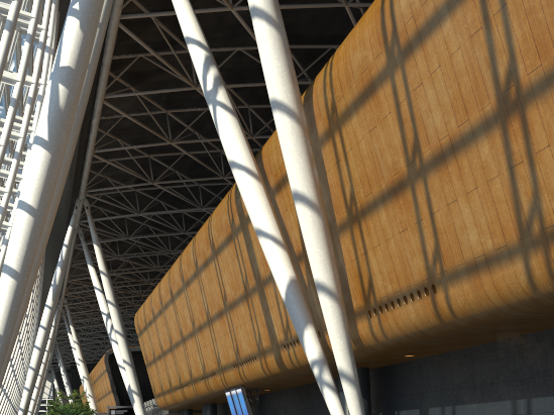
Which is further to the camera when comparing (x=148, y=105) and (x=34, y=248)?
(x=148, y=105)

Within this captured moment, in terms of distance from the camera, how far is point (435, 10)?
1232 cm

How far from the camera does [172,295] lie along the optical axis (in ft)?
111

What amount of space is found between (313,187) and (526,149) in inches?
242

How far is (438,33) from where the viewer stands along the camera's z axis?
12.4m

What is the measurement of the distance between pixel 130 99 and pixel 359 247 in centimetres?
2715

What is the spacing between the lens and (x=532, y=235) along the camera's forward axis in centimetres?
1116

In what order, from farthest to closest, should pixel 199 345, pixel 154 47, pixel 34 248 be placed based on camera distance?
pixel 154 47
pixel 199 345
pixel 34 248

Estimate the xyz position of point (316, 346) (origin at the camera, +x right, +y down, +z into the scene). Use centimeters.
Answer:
(83, 288, 1837)

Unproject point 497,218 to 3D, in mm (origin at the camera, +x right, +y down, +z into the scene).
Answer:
(2855, 163, 11807)

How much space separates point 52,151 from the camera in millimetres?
15450

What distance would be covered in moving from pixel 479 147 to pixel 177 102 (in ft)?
106

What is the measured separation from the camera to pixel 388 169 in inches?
571

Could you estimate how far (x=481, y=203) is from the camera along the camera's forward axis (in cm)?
1210

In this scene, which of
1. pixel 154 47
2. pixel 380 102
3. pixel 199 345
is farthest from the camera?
pixel 154 47

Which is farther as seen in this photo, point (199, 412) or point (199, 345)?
point (199, 412)

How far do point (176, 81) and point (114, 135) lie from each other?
6803mm

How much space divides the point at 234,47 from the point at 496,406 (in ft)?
80.0

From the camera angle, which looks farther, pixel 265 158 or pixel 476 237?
pixel 265 158

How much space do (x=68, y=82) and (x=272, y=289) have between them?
8039 mm

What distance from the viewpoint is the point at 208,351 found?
2991 centimetres

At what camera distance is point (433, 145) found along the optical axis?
13022 mm

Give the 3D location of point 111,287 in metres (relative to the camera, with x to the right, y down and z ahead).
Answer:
(-8.88, 4.24, 47.30)
